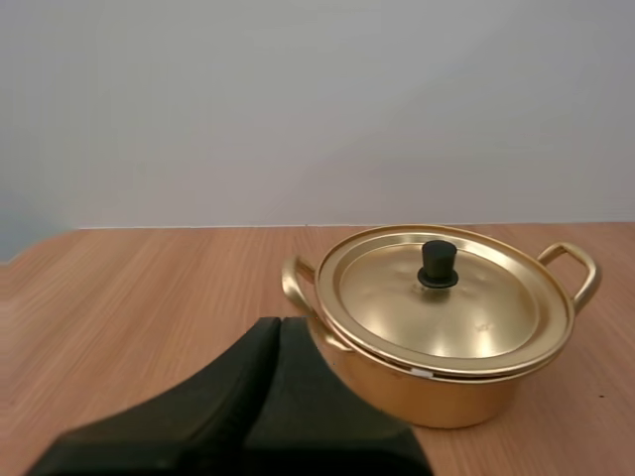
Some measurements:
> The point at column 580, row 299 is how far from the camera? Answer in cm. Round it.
25 centimetres
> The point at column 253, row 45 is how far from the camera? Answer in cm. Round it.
40 centimetres
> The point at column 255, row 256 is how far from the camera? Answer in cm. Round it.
44 centimetres
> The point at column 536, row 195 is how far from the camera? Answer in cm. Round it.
49 centimetres
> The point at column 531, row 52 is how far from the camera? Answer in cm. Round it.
41 centimetres
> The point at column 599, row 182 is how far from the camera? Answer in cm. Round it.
48 centimetres
